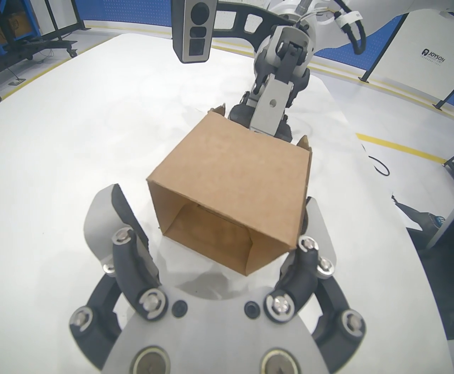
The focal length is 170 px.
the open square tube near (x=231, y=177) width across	0.081 meters
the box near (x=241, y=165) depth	0.099 meters
